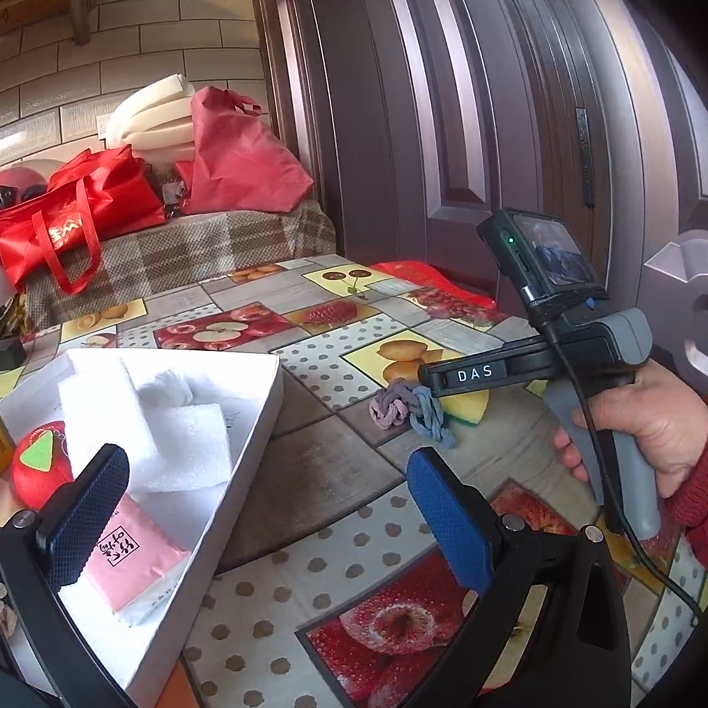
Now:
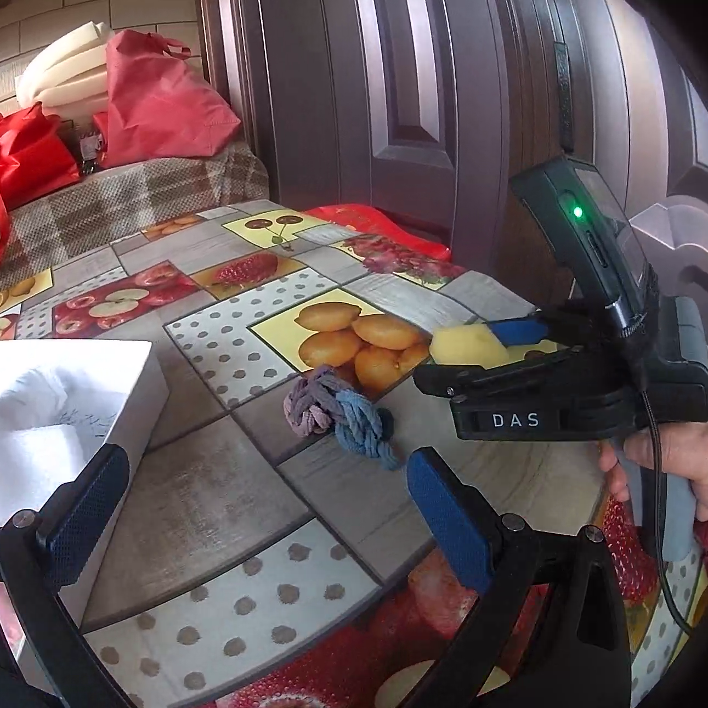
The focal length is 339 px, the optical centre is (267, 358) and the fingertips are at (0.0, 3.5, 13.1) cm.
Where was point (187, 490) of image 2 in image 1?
[308, 464]
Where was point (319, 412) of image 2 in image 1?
[400, 404]
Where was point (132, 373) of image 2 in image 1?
[268, 377]
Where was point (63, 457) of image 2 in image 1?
[220, 429]
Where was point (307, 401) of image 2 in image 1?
[392, 396]
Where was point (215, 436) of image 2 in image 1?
[326, 429]
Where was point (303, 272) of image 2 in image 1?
[379, 317]
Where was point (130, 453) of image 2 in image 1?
[265, 435]
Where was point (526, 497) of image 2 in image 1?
[552, 476]
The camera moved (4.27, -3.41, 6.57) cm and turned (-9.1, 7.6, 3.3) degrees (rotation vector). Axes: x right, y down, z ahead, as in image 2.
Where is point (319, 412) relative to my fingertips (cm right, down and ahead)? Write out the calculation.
Match in image 1: (400, 404)
Lens distortion: small
Without the rotation = (400, 404) rotated by (9.1, -7.6, -3.3) degrees = (350, 343)
Disparity in y = 343 - 412 = -69 px
Pixels from centre = 343 - 358 = -15 px
Depth = (focal length × move down - pixels from centre × move ahead) / disparity = (339 × (-3.41) - (-15) × 6.57) / (-69) = (-1155.99 - (-98.55)) / (-69) = -1057.44 / (-69) = 15.3 cm
Right of the camera = (x - centre x) × depth / focal length = (319 - 267) × 15.3 / 339 = 2.3 cm
Down from the camera = (y - centre y) × depth / focal length = (412 - 358) × 15.3 / 339 = 2.4 cm
From the fingertips = (right, down, depth) - fingertips = (2.3, 2.4, 15.3) - (0.0, 3.5, 13.1) = (2.3, -1.1, 2.2) cm
Is that point where the fingertips would close? no
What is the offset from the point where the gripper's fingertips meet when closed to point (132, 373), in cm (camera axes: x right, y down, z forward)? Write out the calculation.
Match in image 1: (268, 377)
Lens distortion: too large to triangulate
Estimated depth ≈ 20.8 cm
Right of the camera ≈ -8.8 cm
Down from the camera ≈ 1.0 cm
From the fingertips = (right, down, depth) - fingertips = (-8.8, 1.0, 20.8) - (0.0, 3.5, 13.1) = (-8.8, -2.5, 7.7) cm
Is that point where the fingertips would close? no
